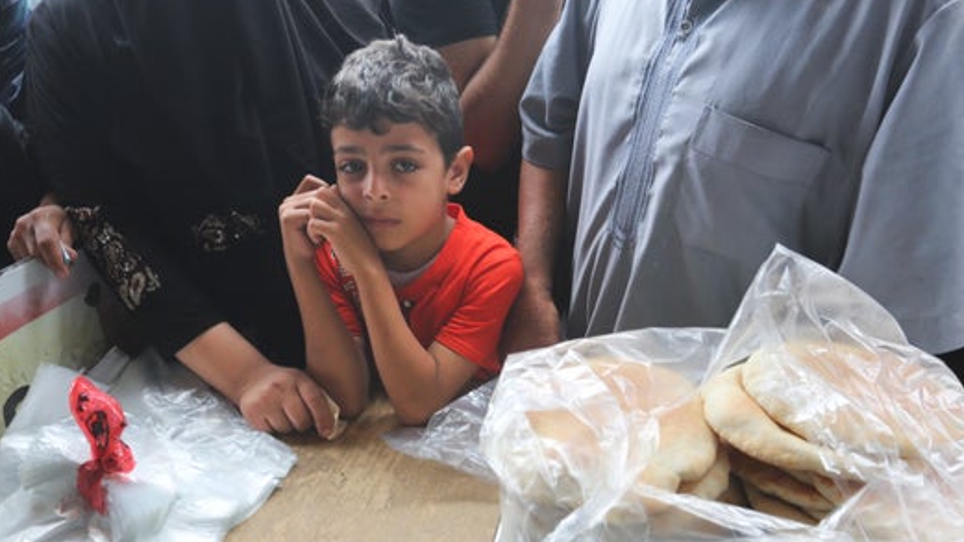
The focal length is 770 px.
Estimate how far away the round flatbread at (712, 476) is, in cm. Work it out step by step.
Opposite edges: (680, 493), (724, 451)
Real span ≈ 4.7 cm
Apparent span = √((724 - 680)² + (493 - 451)²) = 61 px
Distance from the camera = focal length · real span / apparent span = 770 · 4.7 / 61 = 59.3 cm
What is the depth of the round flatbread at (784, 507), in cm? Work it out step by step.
Opposite edges: (743, 488), (817, 524)
Real span ≈ 6.5 cm
Apparent span = √((817 - 743)² + (524 - 488)²) = 82 px
Distance from the camera = focal length · real span / apparent span = 770 · 6.5 / 82 = 61.0 cm
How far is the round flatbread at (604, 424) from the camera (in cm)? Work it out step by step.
Opposite edges: (484, 451), (713, 432)
Real span ≈ 18.2 cm
Apparent span = √((713 - 484)² + (451 - 432)²) = 230 px
Distance from the camera = focal length · real span / apparent span = 770 · 18.2 / 230 = 60.9 cm
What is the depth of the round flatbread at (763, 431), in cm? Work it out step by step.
Opposite edges: (726, 369), (837, 476)
Real span ≈ 11.6 cm
Apparent span = √((837 - 726)² + (476 - 369)²) = 154 px
Distance from the camera = focal length · real span / apparent span = 770 · 11.6 / 154 = 58.0 cm
